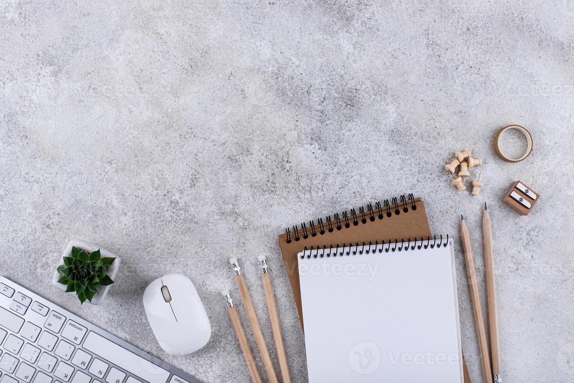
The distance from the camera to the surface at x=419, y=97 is 483 mm.
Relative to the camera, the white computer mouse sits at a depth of 441 mm.
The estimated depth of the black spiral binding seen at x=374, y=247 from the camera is 465 mm.
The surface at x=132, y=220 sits 483 mm from the camera.
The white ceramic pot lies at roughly 451 mm from the camera.
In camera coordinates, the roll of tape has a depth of 476 mm.
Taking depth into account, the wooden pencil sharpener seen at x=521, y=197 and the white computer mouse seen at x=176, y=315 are 355 mm apart.
